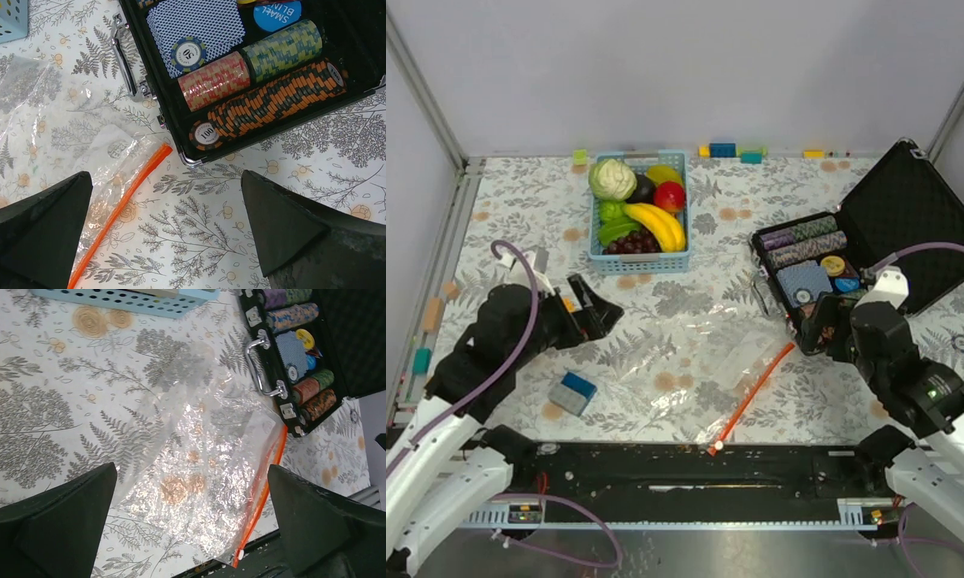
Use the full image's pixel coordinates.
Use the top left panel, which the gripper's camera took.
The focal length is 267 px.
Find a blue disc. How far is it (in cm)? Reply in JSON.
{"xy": [278, 13], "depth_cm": 29.0}
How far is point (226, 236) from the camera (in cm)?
29.1
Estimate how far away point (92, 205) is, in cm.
32.9
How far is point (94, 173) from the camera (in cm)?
33.5
